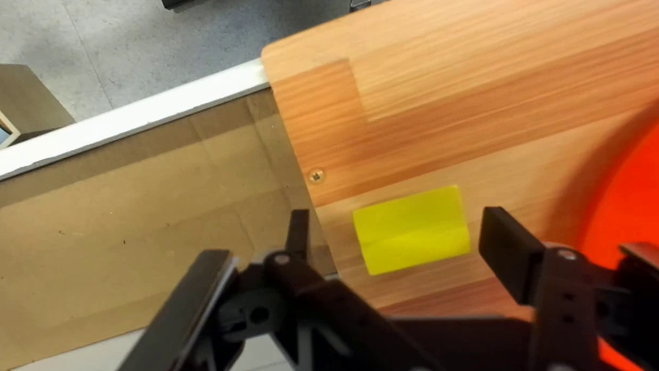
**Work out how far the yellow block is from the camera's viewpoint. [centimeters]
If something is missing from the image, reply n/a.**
From the viewpoint of this photo, the yellow block is 19.3cm away.

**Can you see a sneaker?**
no

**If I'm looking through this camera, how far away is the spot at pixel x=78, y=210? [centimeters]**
The spot at pixel x=78, y=210 appears at a camera distance of 30.5cm.

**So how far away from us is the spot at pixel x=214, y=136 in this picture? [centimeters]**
The z-distance from the camera to the spot at pixel x=214, y=136 is 27.9cm.

